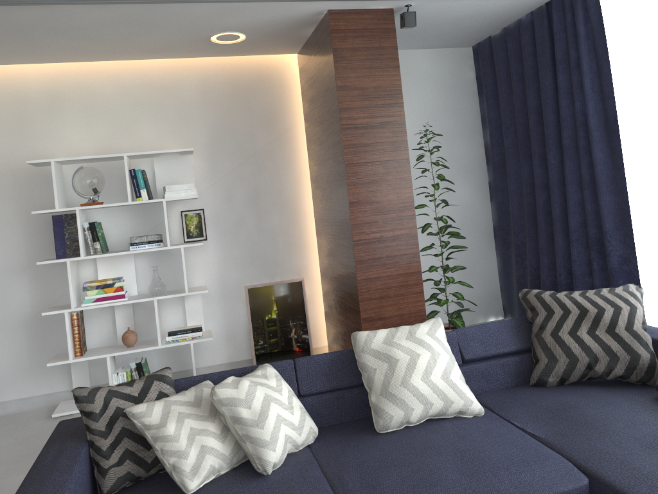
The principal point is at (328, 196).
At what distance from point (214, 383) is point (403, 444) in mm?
854

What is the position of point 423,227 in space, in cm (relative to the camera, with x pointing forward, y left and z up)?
(433, -72, -24)

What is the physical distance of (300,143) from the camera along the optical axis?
481 cm

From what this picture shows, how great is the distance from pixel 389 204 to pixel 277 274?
140 centimetres

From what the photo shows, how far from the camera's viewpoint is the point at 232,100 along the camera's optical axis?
4.68 m

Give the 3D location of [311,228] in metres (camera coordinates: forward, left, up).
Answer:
(4.80, 0.15, -0.27)

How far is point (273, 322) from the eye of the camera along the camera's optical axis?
4661 mm

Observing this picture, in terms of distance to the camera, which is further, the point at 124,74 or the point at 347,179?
the point at 124,74

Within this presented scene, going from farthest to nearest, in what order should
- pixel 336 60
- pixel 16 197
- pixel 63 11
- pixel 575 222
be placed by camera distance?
1. pixel 16 197
2. pixel 575 222
3. pixel 336 60
4. pixel 63 11

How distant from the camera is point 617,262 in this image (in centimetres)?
367

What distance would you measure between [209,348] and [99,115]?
6.68 feet

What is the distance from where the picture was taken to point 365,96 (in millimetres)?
3734

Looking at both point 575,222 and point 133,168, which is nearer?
point 575,222

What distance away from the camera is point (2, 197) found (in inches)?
166

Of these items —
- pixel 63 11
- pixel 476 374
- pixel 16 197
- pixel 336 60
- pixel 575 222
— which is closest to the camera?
pixel 476 374

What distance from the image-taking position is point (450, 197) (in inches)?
197

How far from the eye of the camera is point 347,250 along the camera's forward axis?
3809mm

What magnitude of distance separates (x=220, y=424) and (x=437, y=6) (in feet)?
9.75

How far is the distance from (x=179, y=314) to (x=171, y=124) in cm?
151

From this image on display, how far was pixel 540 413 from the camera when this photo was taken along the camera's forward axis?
2.44m

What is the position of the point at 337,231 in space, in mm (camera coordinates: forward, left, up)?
(4015, -61, -247)

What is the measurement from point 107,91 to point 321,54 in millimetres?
1753

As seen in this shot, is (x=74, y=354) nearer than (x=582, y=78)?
No
